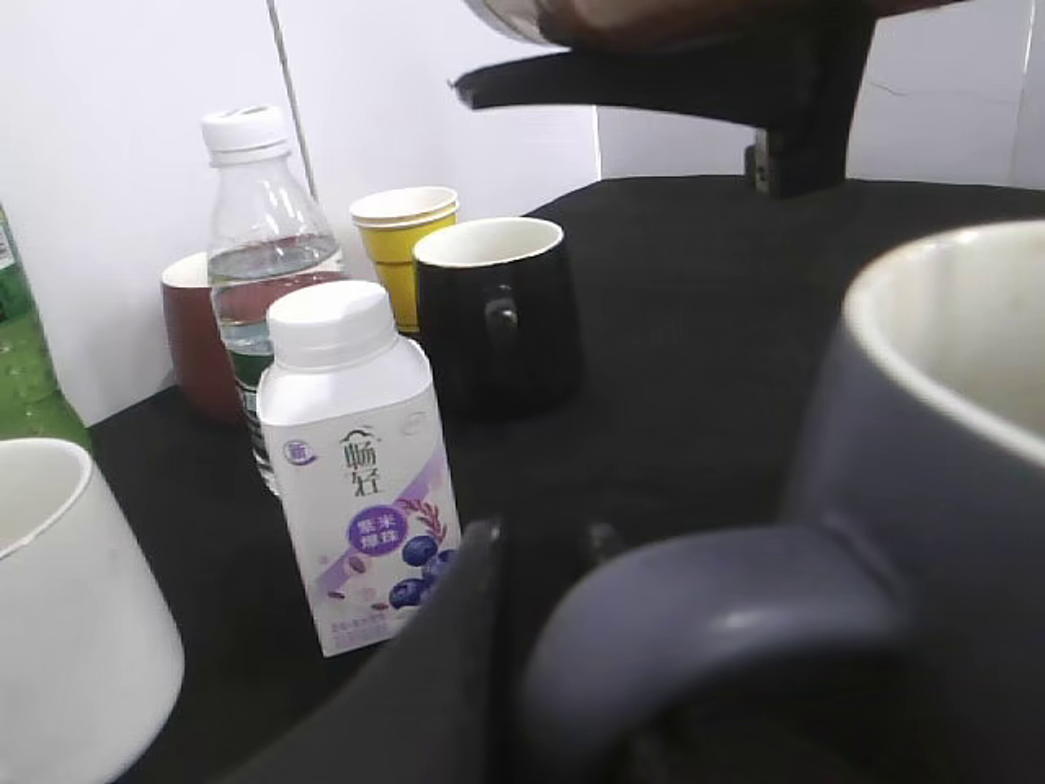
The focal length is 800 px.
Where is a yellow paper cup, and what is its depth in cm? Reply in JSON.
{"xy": [394, 221], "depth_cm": 49.7}
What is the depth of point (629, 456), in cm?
36.3
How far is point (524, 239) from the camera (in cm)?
43.9
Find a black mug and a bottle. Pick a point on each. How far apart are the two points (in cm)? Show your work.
Black mug: at (495, 281), depth ≈ 38.5 cm
Bottle: at (346, 396), depth ≈ 24.8 cm
Offset across the image ≈ 6.4 cm
Depth offset = 38.5 - 24.8 = 13.7 cm
Total distance = √(offset across the image² + depth offset²) = √(6.4² + 13.7²) = 15.1 cm
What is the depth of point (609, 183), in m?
0.851
